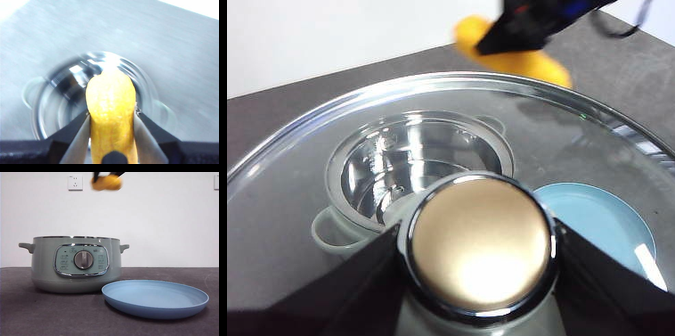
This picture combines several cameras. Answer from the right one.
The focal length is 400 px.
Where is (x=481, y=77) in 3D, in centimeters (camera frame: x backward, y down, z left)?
(-20.3, -4.6, -1.5)

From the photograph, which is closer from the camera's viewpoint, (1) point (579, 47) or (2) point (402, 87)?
(2) point (402, 87)

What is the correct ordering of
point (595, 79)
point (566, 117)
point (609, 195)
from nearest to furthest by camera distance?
point (566, 117) → point (609, 195) → point (595, 79)

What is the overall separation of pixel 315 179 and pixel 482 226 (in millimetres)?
107

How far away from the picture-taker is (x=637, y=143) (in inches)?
7.36

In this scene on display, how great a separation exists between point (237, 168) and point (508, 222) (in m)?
0.127

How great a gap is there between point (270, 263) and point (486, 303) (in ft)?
0.382

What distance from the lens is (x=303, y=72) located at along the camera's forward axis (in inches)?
35.04

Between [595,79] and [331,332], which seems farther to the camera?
[595,79]

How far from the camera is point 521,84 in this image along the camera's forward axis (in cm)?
20.3

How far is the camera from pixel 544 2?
37.5 centimetres

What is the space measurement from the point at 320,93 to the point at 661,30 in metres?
1.353

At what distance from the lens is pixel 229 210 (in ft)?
0.569

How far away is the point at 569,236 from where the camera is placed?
0.113 metres

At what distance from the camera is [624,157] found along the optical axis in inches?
7.39

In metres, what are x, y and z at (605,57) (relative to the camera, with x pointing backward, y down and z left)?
(-0.989, -0.279, -0.388)

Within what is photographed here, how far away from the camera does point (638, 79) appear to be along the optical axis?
3.002 feet

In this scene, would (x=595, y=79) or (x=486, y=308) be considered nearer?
(x=486, y=308)

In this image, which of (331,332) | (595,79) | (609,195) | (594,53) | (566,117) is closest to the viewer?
(331,332)

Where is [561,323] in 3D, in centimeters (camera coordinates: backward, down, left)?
(-11.5, 4.4, -3.1)

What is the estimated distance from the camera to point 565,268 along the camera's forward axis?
106 mm

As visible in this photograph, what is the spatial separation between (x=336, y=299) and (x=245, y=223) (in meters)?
0.108

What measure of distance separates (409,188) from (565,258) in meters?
0.099
